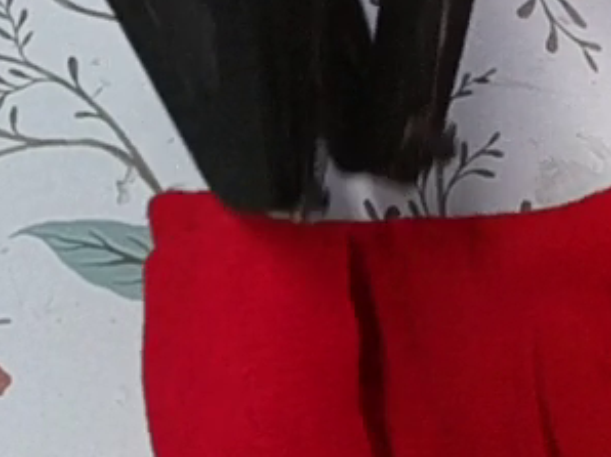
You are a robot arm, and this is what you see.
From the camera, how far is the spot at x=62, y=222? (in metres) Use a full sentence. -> The spot at x=62, y=222 has a depth from the camera of 0.128 m.
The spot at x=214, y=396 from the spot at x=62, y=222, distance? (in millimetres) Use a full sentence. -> The vector from the spot at x=214, y=396 to the spot at x=62, y=222 has a length of 55 mm.
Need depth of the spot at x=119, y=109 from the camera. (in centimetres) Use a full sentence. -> The z-distance from the camera to the spot at x=119, y=109 is 13.8 cm.
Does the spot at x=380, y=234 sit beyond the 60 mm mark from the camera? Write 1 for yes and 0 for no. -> 1
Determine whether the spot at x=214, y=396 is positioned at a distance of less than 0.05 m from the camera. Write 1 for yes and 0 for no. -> 0
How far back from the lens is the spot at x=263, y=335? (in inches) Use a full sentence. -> Measured from the camera, the spot at x=263, y=335 is 3.7 in away.
